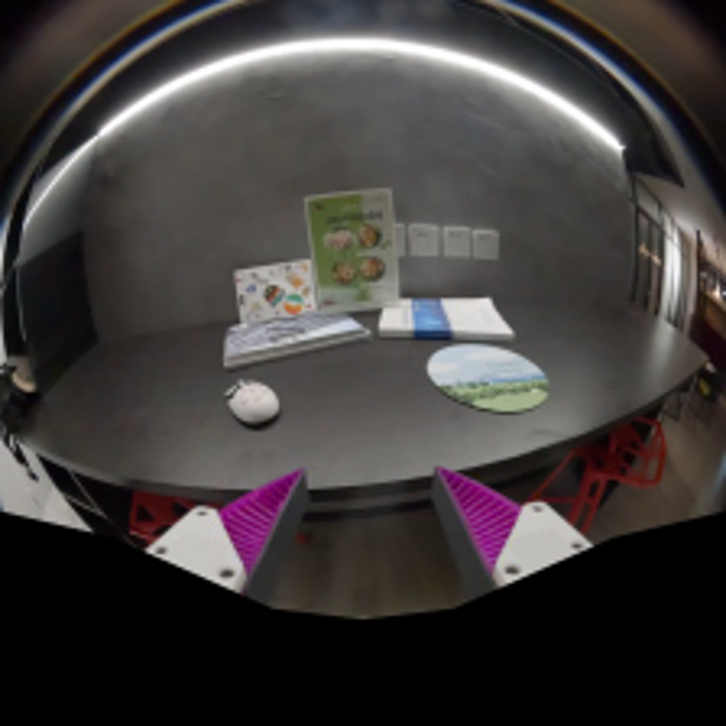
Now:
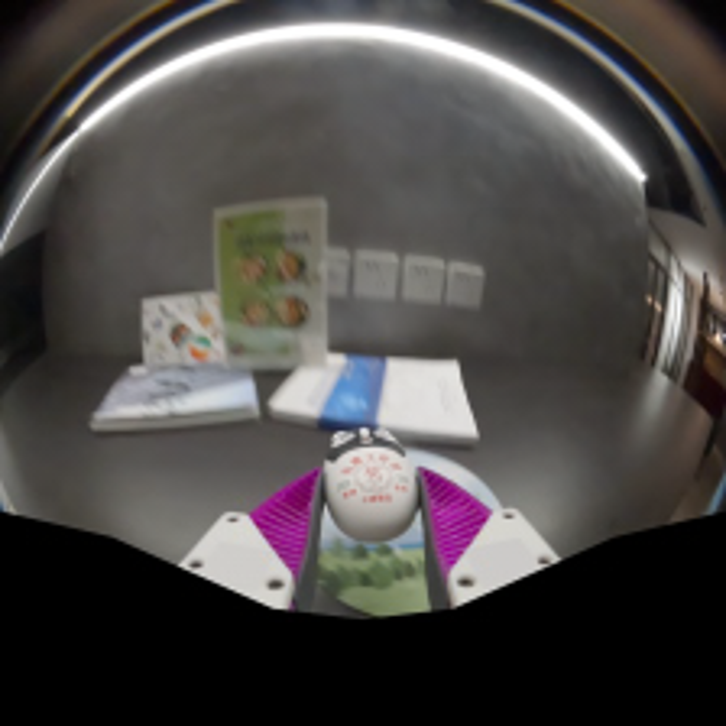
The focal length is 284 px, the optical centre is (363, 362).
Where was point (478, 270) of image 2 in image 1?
[494, 232]
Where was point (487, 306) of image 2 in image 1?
[504, 258]
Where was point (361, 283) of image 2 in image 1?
[415, 246]
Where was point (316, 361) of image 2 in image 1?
[392, 303]
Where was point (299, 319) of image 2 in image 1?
[378, 273]
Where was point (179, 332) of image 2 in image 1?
[273, 293]
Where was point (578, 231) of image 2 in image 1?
[566, 198]
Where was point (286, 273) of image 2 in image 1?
[367, 241]
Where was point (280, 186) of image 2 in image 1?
[347, 177]
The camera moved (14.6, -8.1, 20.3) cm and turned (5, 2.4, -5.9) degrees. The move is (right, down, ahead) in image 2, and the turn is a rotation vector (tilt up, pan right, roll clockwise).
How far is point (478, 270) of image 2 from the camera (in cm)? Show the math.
Same point in image 1: (494, 232)
Lens distortion: too large to triangulate
Depth ≈ 58.9 cm
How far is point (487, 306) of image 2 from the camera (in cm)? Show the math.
Same point in image 1: (504, 258)
Lens distortion: too large to triangulate
Depth ≈ 62.7 cm
